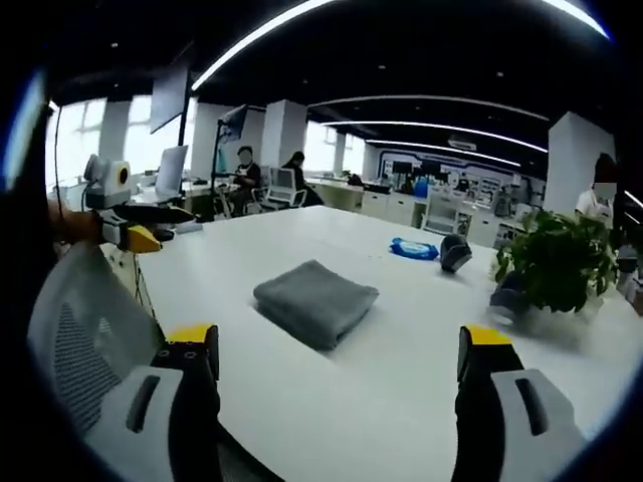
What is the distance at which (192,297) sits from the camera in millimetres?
353

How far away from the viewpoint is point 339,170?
5.865 meters

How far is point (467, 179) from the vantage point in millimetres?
4995

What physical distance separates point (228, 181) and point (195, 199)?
1.869 ft

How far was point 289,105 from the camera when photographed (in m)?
4.136

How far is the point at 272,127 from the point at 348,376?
5036 mm

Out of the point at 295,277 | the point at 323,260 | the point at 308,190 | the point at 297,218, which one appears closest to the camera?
the point at 295,277

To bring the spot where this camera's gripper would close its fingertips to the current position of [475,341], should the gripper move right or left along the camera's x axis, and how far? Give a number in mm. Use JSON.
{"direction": "right", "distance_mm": 58}

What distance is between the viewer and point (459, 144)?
4.917 meters

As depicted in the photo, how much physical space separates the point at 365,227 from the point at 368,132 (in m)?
5.764

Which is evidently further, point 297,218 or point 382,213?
point 382,213

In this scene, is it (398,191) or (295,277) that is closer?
(295,277)

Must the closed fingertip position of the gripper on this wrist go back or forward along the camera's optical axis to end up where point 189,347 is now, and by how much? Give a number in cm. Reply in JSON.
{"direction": "back", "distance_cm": 6.0}

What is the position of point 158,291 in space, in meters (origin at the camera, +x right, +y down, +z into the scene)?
(-0.385, 0.127, 0.337)

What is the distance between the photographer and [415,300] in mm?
448

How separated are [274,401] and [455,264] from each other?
23.40 inches

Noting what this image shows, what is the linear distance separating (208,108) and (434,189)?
4939 mm

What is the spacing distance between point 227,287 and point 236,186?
92.24 inches

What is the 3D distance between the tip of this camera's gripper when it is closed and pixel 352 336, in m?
0.233

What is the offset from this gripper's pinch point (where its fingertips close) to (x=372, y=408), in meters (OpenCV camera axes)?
(0.038, 0.162, 0.067)

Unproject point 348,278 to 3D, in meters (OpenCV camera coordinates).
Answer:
(0.039, 0.112, 0.529)

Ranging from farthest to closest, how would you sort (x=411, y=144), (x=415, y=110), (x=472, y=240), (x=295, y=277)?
(x=411, y=144), (x=415, y=110), (x=472, y=240), (x=295, y=277)

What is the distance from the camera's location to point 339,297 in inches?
14.79

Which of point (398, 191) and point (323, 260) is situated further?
point (398, 191)

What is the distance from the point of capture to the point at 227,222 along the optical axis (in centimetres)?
88.5

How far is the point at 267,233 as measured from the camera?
79.3 centimetres

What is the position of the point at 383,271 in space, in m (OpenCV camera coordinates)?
(0.143, 0.106, 0.585)
